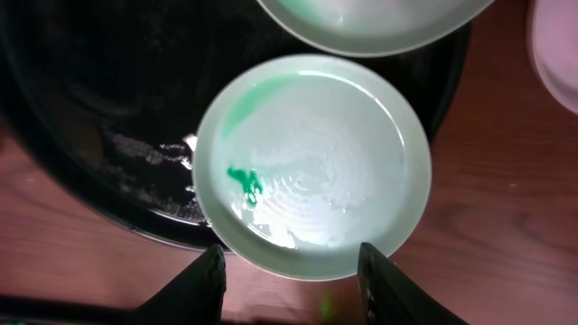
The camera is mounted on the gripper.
> How far to the side of the end effector does the tray at [90, 90] lie, in inches? Answer in JSON. Use signs: + is right.
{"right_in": -6.4}
> Q: Based on the wrist camera image, which vertical direction must the end effector shift to point directly at the tray at [90, 90]? Answer in JSON.
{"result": "up"}
> Looking down the gripper's axis, how far ahead of the tips is the tray at [90, 90], in inches? Answer in JSON.
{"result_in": 6.7}
